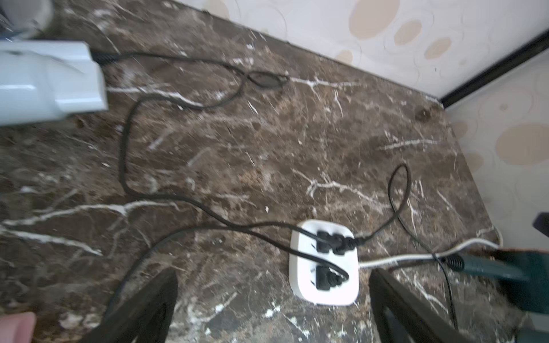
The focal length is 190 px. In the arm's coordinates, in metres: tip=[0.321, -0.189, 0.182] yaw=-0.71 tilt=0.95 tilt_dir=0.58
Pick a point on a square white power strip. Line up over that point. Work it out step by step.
Square white power strip: pixel (342, 294)
Where the gripper would land: (223, 270)
Offset right in the picture ≈ 0.153 m
Offset up in the picture ≈ -0.028 m
Picture right, in the arm's axes = (cos(yaw), sin(yaw)) = (cos(-0.71), sin(-0.71)) = (0.758, -0.652)
Picture up, in the arm's axes = (-sin(yaw), cos(yaw)) = (0.652, 0.758)
Move = offset right × picture right + offset up × picture up = 0.153 × (0.758, -0.652) + (-0.028) × (0.652, 0.758) = (0.098, -0.121) m
New position = tip + move = (0.321, -0.189) + (0.098, -0.121) = (0.419, -0.310) m
Length of the move = √(0.098² + (-0.121)²) = 0.156 m
Lined up before moving (within 0.02 m)? 0.156 ≥ 0.02, so no
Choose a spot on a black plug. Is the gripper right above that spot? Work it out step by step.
Black plug: pixel (328, 280)
Where the gripper would land: (223, 270)
Offset right in the picture ≈ 0.127 m
Offset up in the picture ≈ -0.011 m
Picture right, in the arm's axes = (cos(yaw), sin(yaw)) = (cos(-0.71), sin(-0.71)) = (0.758, -0.652)
Picture up, in the arm's axes = (-sin(yaw), cos(yaw)) = (0.652, 0.758)
Move = offset right × picture right + offset up × picture up = 0.127 × (0.758, -0.652) + (-0.011) × (0.652, 0.758) = (0.089, -0.091) m
New position = tip + move = (0.321, -0.189) + (0.089, -0.091) = (0.410, -0.280) m
Length of the move = √(0.089² + (-0.091)²) = 0.127 m
Lined up (within 0.02 m)? 0.127 ≥ 0.02, so no
